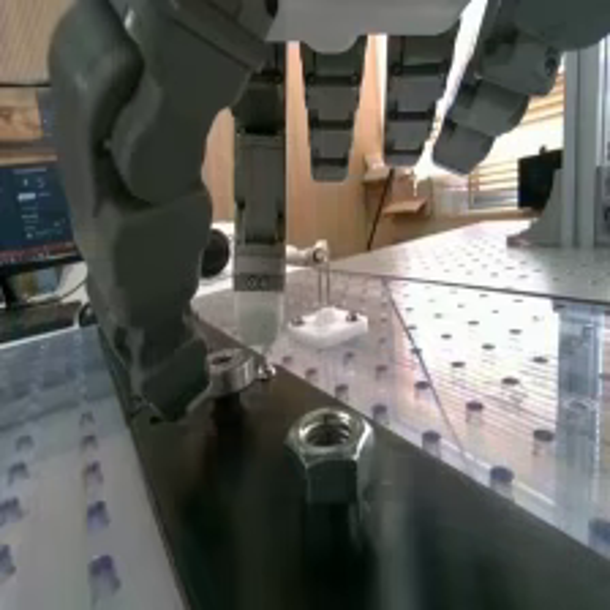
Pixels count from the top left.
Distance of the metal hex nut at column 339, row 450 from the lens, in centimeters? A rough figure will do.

Looks like 8 cm.

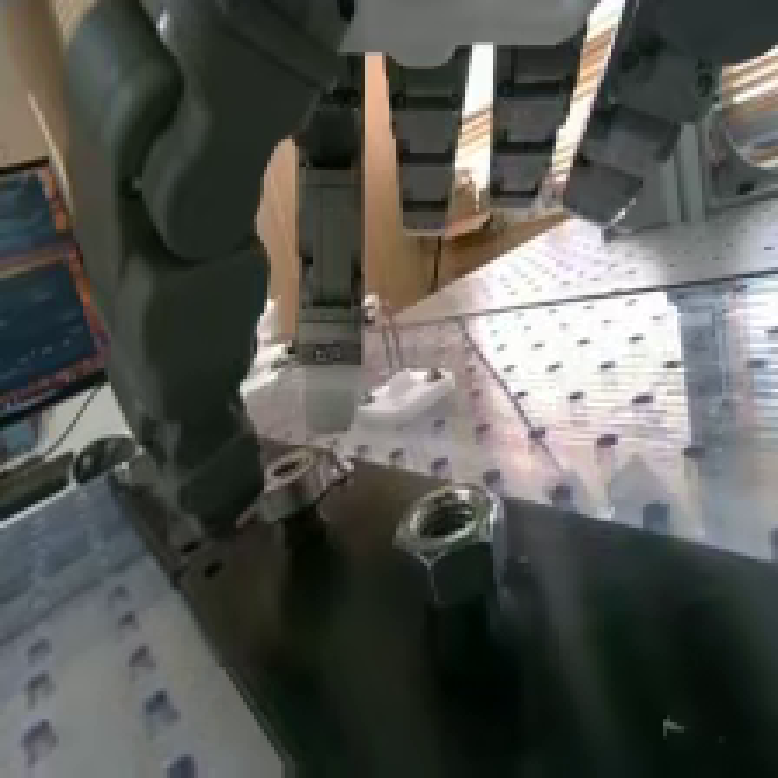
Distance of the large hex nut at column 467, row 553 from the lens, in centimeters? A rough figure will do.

Looks like 8 cm.

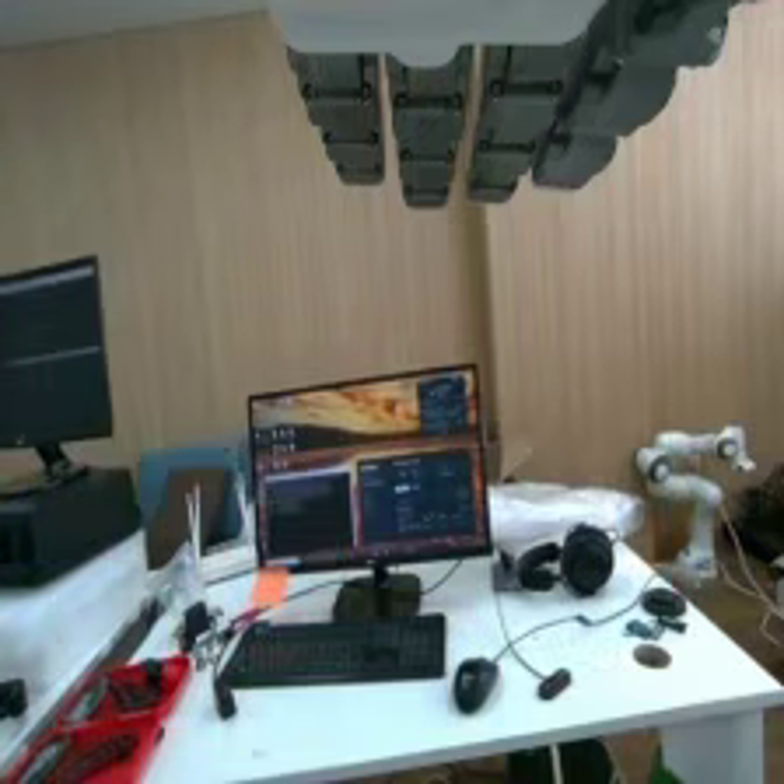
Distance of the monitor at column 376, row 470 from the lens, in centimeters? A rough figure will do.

Looks like 109 cm.

